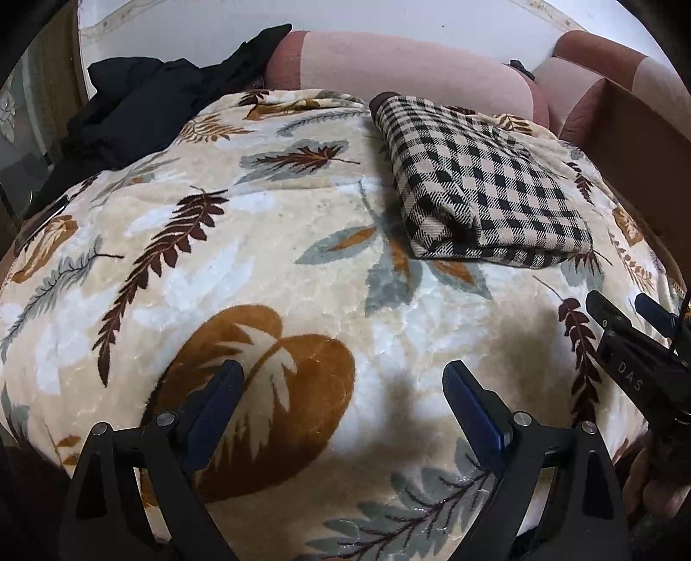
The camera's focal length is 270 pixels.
Between the point at column 461, row 464 and the point at column 221, row 274, the one that lies farther from the camera is the point at column 221, row 274.
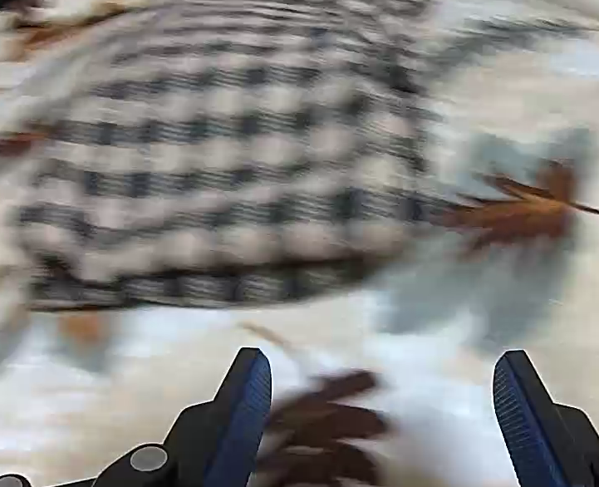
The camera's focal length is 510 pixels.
Between the point at column 103, row 179 and the point at column 365, row 165, the one that lies farther from the camera is the point at column 103, row 179.
